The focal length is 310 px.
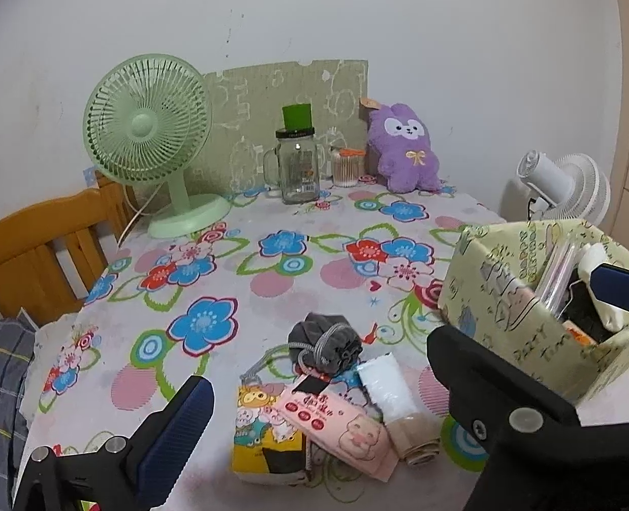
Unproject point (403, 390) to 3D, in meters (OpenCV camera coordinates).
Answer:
(0.064, 0.097, 0.204)

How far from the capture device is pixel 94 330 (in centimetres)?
31.6

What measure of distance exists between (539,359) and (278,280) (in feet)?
0.950

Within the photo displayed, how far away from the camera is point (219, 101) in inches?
23.30

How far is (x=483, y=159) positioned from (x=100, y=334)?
934 mm

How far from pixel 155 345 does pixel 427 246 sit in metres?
0.364

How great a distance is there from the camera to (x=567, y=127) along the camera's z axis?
730 mm

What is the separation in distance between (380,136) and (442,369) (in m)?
0.611

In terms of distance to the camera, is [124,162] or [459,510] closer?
[459,510]

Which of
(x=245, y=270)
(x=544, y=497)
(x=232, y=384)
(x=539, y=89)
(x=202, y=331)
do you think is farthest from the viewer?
(x=539, y=89)

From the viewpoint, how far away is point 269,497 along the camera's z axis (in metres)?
0.158

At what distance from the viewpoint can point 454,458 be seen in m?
0.166

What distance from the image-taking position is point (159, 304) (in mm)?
353

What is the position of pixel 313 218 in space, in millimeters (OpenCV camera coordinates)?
(-2, -63, 523)

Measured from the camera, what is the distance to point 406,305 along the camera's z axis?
31.5cm

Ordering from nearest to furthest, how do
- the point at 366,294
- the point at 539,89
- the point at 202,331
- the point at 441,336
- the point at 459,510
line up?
1. the point at 441,336
2. the point at 459,510
3. the point at 202,331
4. the point at 366,294
5. the point at 539,89

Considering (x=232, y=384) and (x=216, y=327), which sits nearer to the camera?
(x=232, y=384)

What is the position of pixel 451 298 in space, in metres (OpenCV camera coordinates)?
(0.124, 0.038, 0.262)

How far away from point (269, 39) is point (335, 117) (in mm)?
235

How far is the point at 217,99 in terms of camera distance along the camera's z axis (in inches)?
23.22

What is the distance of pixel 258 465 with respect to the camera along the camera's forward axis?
159 mm

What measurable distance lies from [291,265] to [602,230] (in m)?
1.299

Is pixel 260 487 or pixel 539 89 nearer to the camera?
pixel 260 487
